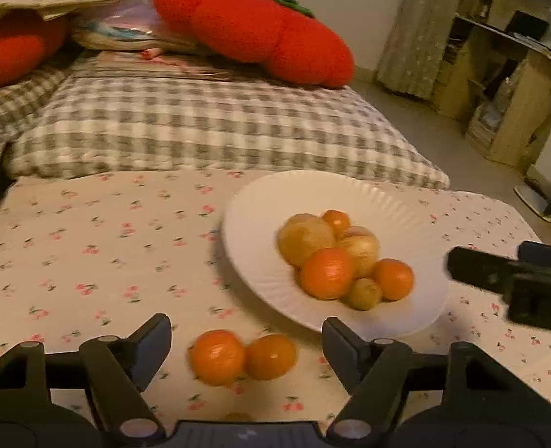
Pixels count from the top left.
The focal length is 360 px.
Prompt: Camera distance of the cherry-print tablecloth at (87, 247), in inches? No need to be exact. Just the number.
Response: 12

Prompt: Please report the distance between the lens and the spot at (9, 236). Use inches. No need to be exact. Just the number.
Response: 11

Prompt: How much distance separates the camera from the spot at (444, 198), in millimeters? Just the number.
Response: 501

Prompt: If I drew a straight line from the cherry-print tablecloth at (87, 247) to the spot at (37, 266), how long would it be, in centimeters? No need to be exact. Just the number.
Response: 5

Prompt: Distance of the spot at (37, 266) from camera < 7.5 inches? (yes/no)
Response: No.

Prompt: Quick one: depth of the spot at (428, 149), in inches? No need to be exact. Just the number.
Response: 64

